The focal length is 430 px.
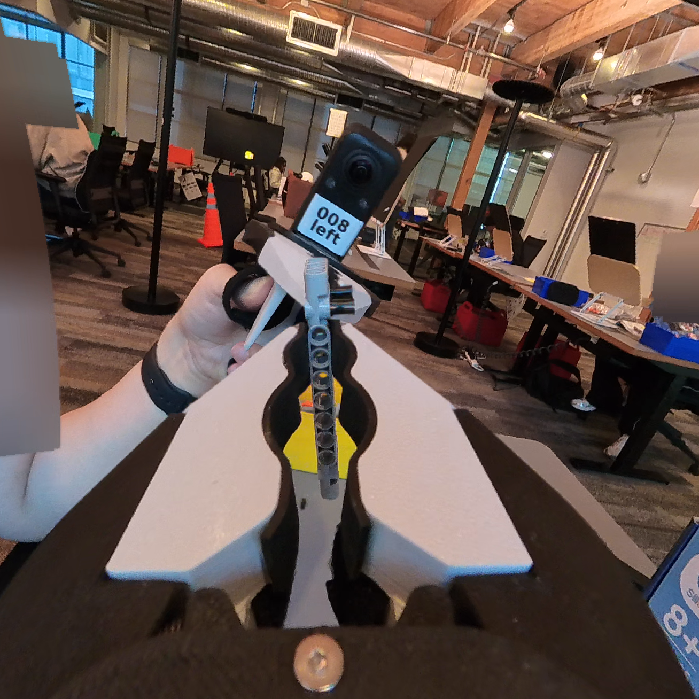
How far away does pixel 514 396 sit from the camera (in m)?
3.131

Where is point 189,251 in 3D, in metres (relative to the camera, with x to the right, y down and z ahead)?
(-1.751, -1.050, 4.585)

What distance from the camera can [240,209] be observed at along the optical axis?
2282 millimetres

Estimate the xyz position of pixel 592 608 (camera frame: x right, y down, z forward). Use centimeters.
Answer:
(3.3, 3.6, 6.0)

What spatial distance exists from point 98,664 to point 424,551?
0.148ft

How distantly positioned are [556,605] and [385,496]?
0.029m

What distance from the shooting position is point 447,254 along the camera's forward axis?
172.11 inches

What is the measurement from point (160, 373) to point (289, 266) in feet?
0.561

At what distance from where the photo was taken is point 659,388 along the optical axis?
2.266 meters

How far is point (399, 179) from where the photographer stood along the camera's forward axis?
206.5 cm

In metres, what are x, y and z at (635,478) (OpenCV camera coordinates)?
(1.556, 0.713, 2.443)

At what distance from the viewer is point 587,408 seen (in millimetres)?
2928

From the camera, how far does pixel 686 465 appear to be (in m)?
2.778

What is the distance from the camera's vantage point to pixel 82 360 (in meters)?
2.061

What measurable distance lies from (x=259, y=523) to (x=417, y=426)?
0.038m

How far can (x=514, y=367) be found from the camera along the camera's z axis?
3573 millimetres
